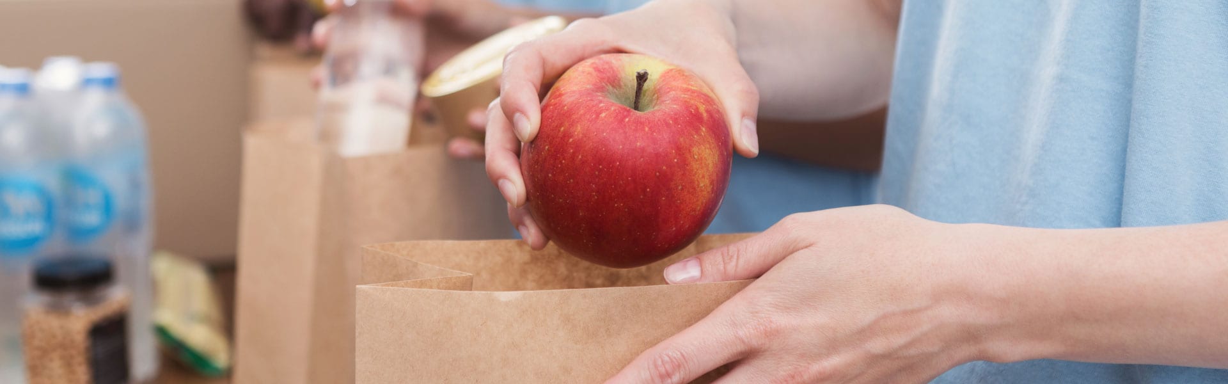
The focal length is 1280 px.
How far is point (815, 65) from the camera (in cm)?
70.6
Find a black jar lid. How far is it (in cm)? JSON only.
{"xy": [73, 273], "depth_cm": 82.8}
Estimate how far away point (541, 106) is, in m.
0.578
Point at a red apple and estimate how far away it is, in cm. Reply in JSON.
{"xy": [627, 160], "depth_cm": 54.5}
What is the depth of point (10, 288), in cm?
92.0
